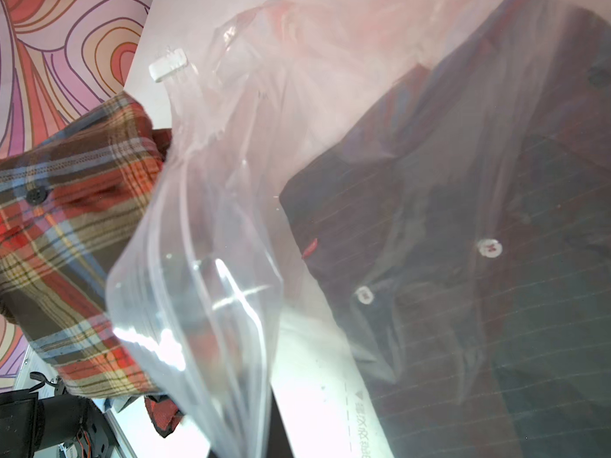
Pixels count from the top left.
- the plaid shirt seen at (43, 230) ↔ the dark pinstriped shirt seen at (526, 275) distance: 30.6 centimetres
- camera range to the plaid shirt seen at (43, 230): 16.7 centimetres
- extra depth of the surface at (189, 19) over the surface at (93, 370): 29.4 centimetres
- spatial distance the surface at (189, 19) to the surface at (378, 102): 42.7 centimetres
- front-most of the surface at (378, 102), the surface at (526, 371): the surface at (526, 371)
